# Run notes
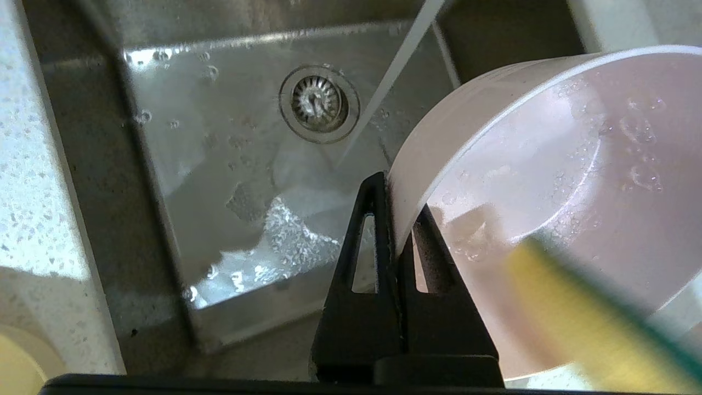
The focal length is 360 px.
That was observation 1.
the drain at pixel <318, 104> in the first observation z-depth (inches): 20.4
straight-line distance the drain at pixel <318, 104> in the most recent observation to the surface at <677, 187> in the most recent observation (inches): 17.0
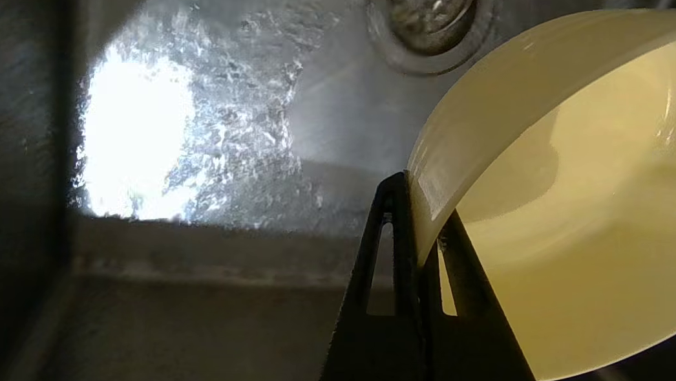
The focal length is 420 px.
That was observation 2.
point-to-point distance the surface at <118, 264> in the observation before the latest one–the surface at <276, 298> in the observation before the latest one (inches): 8.5
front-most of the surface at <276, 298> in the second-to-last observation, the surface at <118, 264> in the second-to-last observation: surface at <118, 264> in the second-to-last observation
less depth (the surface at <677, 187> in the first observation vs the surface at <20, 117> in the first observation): surface at <677, 187> in the first observation
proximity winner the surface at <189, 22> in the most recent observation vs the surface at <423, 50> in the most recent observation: surface at <189, 22> in the most recent observation
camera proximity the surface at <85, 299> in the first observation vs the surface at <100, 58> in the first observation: surface at <85, 299> in the first observation
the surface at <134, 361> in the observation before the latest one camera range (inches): 9.4
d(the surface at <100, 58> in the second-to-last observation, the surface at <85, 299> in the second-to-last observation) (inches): 11.8
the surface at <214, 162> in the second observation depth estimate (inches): 13.6
